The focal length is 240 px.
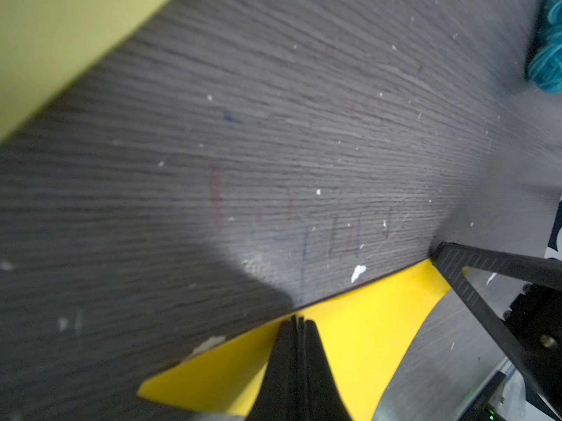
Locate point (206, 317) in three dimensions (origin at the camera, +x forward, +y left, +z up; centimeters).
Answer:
(7.8, 2.4, -3.2)

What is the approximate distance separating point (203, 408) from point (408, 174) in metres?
0.131

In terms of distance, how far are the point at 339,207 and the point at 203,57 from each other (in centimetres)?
7.0

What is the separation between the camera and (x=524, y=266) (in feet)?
0.396

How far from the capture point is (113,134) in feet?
0.183

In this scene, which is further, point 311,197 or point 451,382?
point 451,382

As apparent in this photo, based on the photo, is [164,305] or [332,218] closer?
[164,305]

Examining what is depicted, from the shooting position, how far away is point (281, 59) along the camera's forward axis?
7.2 centimetres

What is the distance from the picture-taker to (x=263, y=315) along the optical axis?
0.298 feet

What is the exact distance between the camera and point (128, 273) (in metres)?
0.064

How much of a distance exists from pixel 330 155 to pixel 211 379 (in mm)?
87

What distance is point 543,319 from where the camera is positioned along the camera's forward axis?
0.123 meters

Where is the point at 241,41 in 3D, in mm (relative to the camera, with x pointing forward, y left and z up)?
(65, 11, 44)

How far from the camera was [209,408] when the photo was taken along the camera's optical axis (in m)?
0.086

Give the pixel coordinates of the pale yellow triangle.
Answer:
(21,55)

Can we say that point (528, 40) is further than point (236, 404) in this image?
Yes

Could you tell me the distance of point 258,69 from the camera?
0.227 feet

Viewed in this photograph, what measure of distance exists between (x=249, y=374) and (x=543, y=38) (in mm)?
300
